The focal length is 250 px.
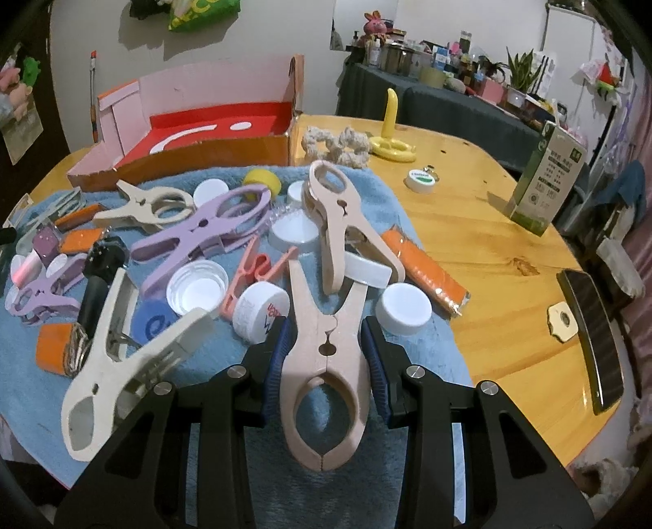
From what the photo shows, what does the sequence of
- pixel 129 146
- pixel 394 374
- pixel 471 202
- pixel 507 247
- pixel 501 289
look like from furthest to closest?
pixel 129 146
pixel 471 202
pixel 507 247
pixel 501 289
pixel 394 374

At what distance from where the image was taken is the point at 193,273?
138 mm

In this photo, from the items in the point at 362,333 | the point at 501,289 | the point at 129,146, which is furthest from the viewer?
the point at 129,146

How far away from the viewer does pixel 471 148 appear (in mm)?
386

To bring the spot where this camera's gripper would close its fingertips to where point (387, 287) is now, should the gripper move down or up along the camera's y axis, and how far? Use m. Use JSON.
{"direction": "up", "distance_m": 0.020}

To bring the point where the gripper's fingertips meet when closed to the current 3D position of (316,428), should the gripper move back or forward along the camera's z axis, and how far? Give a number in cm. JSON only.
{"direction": "back", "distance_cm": 3.0}

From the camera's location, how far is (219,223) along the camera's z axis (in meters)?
0.154

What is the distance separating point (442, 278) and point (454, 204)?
0.420 ft

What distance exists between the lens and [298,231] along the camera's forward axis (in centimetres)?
16.8

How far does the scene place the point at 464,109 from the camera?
54.1cm

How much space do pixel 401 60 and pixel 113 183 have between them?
0.967 meters

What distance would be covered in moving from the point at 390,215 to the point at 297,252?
90mm

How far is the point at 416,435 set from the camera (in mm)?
48

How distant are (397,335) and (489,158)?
43.2cm

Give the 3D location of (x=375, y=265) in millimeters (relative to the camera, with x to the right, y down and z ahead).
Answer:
(28, 3, 136)

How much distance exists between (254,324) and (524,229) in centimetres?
30.8

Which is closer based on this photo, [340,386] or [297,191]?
[340,386]

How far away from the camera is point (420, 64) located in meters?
0.699

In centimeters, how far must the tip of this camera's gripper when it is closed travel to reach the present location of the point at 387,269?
4.7

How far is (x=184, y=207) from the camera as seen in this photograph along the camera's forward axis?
0.560 feet

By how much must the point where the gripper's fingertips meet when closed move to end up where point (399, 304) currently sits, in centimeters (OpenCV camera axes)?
(4.1, -1.2, 0.4)

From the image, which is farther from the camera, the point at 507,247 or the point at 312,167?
the point at 507,247

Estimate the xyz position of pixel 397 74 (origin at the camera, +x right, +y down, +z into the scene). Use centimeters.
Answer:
(27.3, -69.6, 72.5)

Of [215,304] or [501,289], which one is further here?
[501,289]

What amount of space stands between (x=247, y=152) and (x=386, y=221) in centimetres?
12.8

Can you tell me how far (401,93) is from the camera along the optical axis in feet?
1.702

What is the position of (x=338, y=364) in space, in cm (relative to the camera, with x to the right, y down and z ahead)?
(0.6, 4.3, 9.7)
